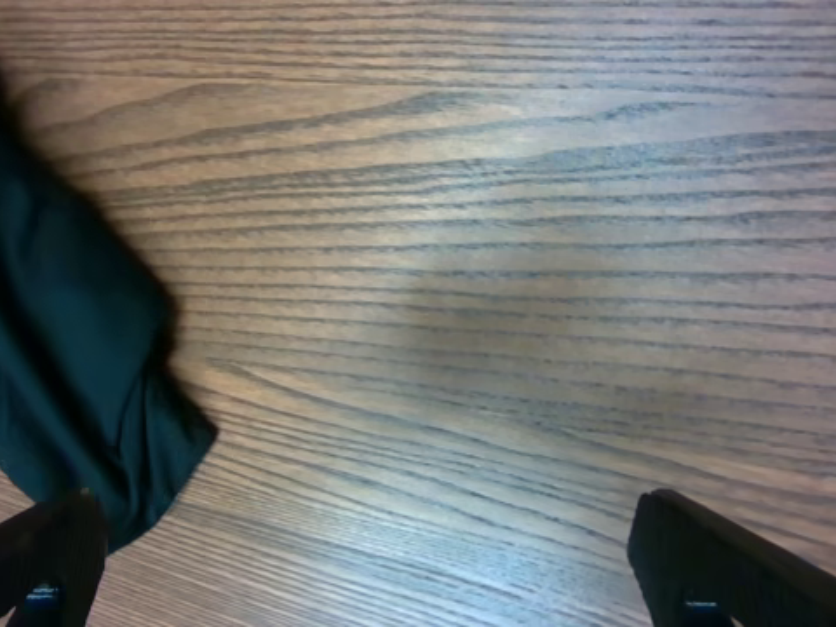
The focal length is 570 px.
<question>Is the gripper going to be short of the black garment at (7, 296) even after moving 7 centimetres in the direction it points? (Y/N)</question>
<answer>Y</answer>
<question>Right or left: which way to slide the gripper toward the black garment at (7, 296)?</question>
<answer>Relative to the gripper, the black garment at (7, 296) is on the left.</answer>
